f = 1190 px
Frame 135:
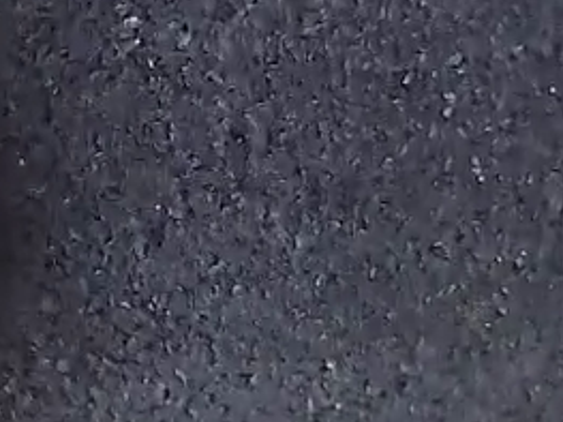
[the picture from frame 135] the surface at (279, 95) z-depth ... 11.3 centimeters
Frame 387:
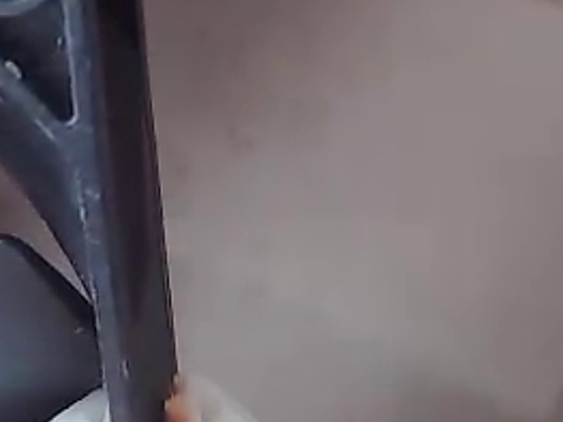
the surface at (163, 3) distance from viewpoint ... 22.2 centimeters
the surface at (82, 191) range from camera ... 10.8 centimeters
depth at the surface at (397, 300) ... 21.4 centimeters
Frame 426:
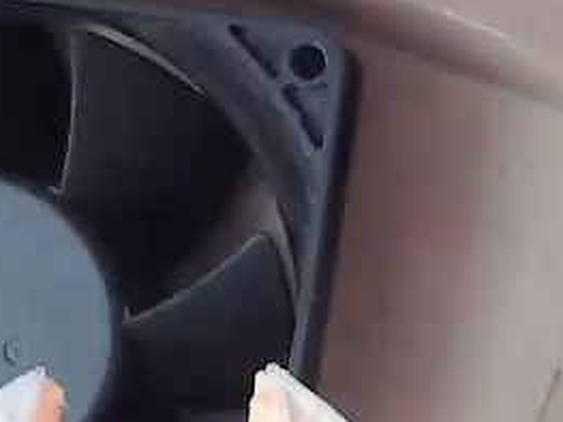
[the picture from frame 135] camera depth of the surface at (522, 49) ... 11.4 centimeters
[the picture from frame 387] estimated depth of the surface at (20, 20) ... 10.3 centimeters
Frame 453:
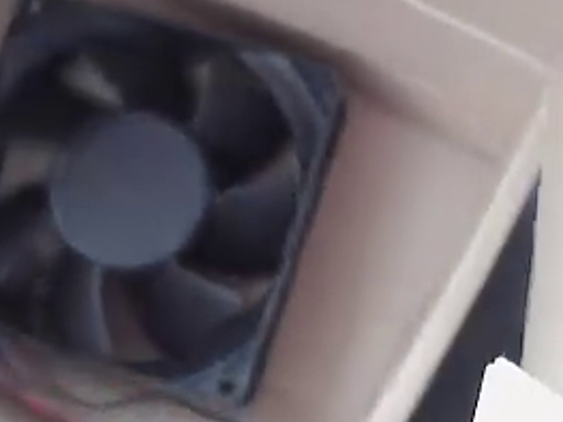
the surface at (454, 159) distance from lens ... 32.8 centimeters
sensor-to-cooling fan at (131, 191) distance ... 29.8 centimeters
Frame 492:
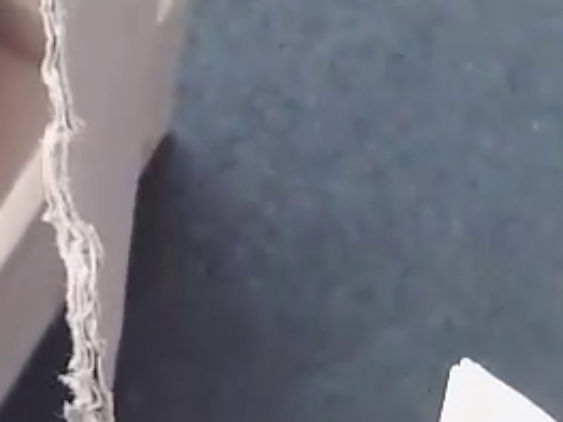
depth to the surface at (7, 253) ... 18.7 centimeters
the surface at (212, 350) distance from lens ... 27.5 centimeters
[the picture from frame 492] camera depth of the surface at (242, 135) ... 29.2 centimeters
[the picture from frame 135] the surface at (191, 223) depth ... 11.7 centimeters
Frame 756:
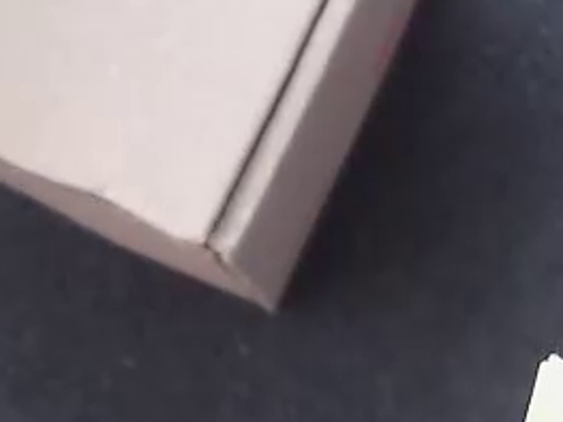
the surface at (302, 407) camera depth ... 32.9 centimeters
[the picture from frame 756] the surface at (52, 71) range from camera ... 26.1 centimeters
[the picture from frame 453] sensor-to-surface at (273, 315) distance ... 29.5 centimeters
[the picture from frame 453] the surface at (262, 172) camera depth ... 30.5 centimeters
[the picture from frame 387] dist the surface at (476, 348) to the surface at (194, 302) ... 5.5 centimeters
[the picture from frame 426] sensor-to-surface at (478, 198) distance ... 18.0 centimeters
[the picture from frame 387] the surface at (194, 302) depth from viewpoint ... 22.4 centimeters
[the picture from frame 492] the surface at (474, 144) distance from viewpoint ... 30.1 centimeters
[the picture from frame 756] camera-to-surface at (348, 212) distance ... 33.9 centimeters
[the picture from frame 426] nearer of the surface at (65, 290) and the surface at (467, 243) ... The surface at (65, 290)
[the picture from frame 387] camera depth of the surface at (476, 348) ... 21.0 centimeters
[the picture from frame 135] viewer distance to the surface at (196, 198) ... 11.6 centimeters
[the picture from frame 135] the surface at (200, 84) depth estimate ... 11.2 centimeters
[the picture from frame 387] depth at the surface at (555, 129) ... 20.3 centimeters
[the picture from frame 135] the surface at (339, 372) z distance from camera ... 12.4 centimeters
